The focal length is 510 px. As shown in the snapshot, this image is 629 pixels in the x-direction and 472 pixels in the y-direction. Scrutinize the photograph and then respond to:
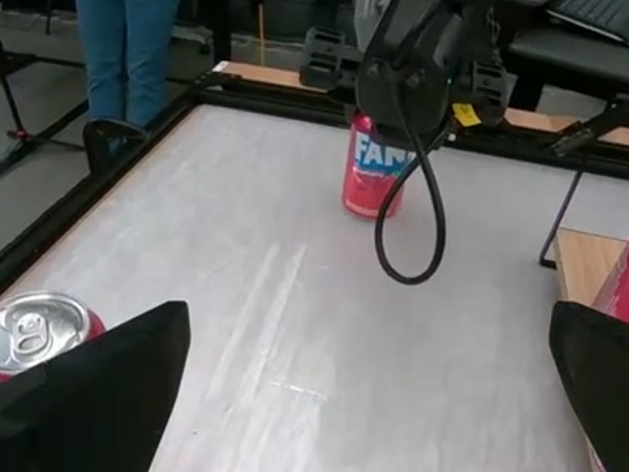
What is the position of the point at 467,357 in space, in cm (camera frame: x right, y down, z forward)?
(12.6, 10.0, 41.3)

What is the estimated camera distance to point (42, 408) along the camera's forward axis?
0.062m

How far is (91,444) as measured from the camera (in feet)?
0.233

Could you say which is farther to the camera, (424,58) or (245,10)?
(245,10)

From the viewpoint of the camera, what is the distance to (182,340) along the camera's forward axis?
0.341 ft

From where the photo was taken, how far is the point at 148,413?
0.289 ft

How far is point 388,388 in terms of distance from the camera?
0.386 meters

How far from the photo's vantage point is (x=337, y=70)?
15.96 inches

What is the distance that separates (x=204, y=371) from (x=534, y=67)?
0.780 m

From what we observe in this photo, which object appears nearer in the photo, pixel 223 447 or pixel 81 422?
pixel 81 422

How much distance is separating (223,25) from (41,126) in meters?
0.943

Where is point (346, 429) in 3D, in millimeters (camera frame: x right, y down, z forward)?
(23, 137, 357)

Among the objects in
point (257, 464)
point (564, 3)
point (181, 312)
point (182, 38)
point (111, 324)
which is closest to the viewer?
point (181, 312)

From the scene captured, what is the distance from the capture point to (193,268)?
47.0cm

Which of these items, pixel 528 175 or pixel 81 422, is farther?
pixel 528 175

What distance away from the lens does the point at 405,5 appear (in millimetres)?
298

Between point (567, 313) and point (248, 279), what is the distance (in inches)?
15.05

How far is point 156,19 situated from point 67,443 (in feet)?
5.825

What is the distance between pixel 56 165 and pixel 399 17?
205.7 centimetres

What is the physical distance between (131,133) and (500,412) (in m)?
0.495

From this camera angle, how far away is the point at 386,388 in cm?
38.6

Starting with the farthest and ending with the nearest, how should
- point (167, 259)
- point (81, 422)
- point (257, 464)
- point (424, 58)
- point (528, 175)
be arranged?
1. point (528, 175)
2. point (167, 259)
3. point (257, 464)
4. point (424, 58)
5. point (81, 422)

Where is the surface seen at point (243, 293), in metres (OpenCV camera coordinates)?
(-0.063, 0.051, 0.452)
